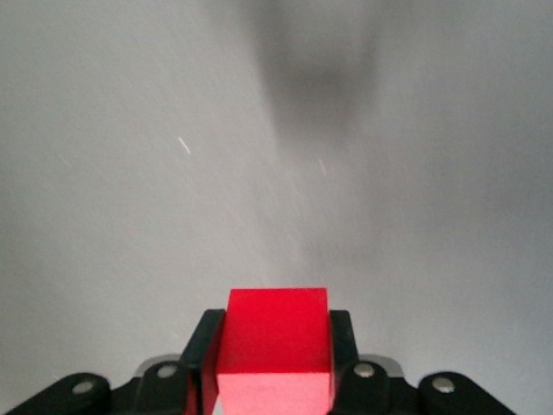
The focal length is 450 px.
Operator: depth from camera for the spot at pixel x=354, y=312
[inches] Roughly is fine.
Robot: 11
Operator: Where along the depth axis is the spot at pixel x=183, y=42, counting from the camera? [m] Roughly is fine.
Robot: 0.20
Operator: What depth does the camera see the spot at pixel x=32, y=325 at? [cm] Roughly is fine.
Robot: 31
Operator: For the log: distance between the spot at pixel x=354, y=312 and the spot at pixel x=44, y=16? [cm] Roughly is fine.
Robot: 23
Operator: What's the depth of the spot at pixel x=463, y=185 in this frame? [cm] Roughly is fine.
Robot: 23
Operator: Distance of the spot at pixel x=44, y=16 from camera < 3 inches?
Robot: nope
